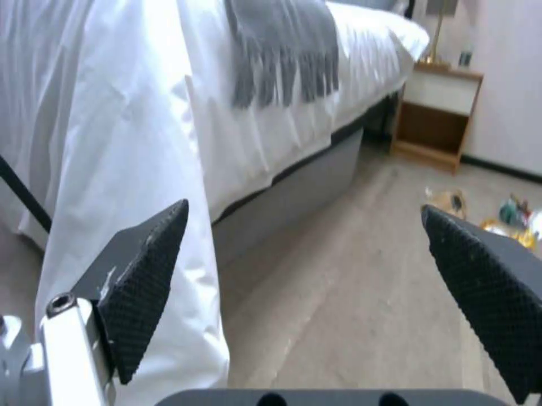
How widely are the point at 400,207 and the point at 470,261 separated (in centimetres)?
120.0

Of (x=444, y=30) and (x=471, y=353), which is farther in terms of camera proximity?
(x=444, y=30)

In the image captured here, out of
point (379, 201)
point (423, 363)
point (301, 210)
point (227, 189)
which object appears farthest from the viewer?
point (379, 201)

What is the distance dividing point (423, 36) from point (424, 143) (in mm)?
613

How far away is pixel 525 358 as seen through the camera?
0.235 ft

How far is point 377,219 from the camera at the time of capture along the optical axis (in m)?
1.079

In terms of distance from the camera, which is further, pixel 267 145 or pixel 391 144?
pixel 391 144

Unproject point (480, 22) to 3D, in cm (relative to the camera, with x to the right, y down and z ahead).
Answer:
(122.2, -80.5, 160.2)

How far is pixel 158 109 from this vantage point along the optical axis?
295 millimetres

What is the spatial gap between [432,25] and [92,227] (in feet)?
6.701

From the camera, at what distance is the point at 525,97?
1.586m

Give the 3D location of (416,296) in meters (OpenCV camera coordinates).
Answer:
(0.406, 0.189, 0.767)

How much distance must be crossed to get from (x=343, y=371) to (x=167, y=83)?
51.1 cm

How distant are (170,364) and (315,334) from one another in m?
0.414

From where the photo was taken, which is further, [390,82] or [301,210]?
[390,82]

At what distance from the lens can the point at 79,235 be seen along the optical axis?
0.318 m

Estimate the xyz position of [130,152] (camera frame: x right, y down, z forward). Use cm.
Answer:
(-15.4, -4.4, 29.9)

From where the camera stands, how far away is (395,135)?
1.711 metres

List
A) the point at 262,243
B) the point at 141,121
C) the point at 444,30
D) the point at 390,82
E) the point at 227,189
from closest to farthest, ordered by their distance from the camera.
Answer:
the point at 141,121, the point at 227,189, the point at 262,243, the point at 390,82, the point at 444,30

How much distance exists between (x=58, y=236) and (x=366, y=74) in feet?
3.172

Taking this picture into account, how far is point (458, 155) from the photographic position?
157.6cm

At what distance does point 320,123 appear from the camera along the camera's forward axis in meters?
0.738

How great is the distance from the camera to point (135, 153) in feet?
0.976
